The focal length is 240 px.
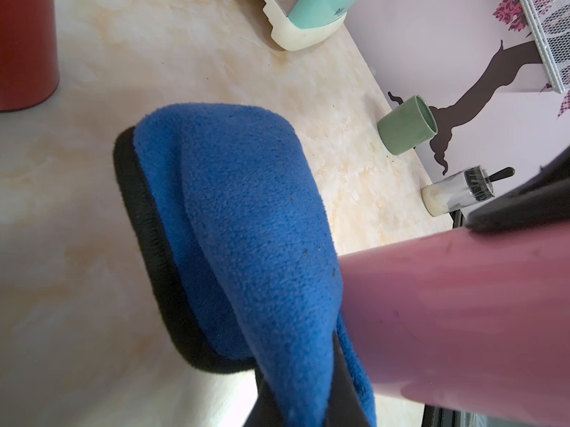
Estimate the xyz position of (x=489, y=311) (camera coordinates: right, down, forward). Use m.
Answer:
(0.057, 0.025, 0.063)

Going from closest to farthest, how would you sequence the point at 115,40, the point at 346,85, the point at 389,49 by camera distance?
the point at 115,40 → the point at 346,85 → the point at 389,49

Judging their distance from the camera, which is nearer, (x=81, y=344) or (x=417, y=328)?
(x=417, y=328)

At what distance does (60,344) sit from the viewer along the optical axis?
0.124m

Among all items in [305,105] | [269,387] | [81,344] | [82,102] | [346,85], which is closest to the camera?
[269,387]

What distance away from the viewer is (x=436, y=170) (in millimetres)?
602

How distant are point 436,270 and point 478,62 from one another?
61.8 centimetres

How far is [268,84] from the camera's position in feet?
0.947

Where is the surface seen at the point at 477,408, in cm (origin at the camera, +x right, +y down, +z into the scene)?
(6.0, 5.7, 7.2)

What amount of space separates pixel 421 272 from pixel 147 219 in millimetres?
92

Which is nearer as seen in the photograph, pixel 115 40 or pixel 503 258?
pixel 503 258

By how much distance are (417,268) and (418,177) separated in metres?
0.519

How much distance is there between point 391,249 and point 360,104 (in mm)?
431

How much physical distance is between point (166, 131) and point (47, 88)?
4.88 inches

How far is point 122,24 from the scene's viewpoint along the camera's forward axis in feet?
0.638

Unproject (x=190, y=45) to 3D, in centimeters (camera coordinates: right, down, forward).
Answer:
(-9.0, -15.1, 23.1)

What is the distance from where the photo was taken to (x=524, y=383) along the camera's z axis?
2.36 inches

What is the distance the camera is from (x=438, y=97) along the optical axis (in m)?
0.531

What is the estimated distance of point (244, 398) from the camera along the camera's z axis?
16.5 centimetres

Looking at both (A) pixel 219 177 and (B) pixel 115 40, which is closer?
(A) pixel 219 177

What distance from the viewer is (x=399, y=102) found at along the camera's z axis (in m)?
0.578

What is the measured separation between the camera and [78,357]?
0.413 ft

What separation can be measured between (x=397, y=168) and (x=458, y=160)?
0.774ft
